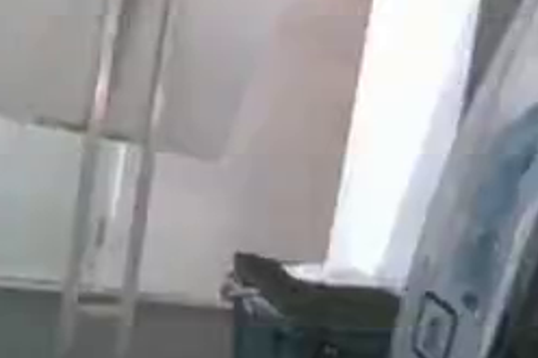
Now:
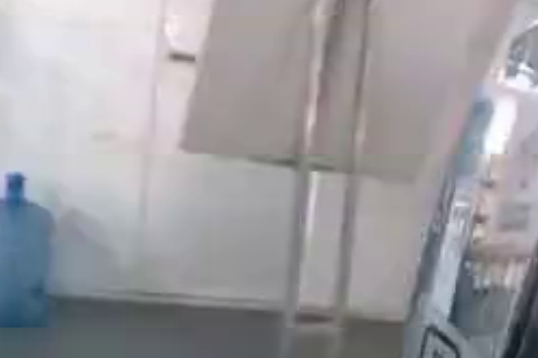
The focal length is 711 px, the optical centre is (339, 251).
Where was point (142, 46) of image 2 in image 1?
out of view
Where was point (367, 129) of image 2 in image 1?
[167, 99]
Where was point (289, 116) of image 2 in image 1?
[82, 79]
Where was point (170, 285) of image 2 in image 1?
out of view
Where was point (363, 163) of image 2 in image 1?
[160, 137]
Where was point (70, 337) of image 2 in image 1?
out of view
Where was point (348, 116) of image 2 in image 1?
[145, 83]
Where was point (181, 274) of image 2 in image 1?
out of view
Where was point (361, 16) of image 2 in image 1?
out of view
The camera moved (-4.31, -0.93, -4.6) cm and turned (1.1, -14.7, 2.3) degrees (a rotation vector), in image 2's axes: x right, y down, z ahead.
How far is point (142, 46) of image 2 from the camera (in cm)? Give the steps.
In image 1: out of view, so can't triangulate
Depth by eye ~ 303.2 cm
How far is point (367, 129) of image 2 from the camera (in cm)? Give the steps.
In image 1: (167, 99)
Lens distortion: small
Corrected for the turn = (167, 99) rotated by (-1.1, 14.7, -2.3) degrees = (347, 121)
Shift in x = 347 - 367 = -20 px
Pixels from centre = 347 - 339 = 8 px
Depth = (focal length * move right - pixels from centre * move ahead) / shift = (711 * (-4.31) - 8 * (-4.6)) / (-20) = (-3064.41 - (-36.8)) / (-20) = -3027.61 / (-20) = 151.4 cm
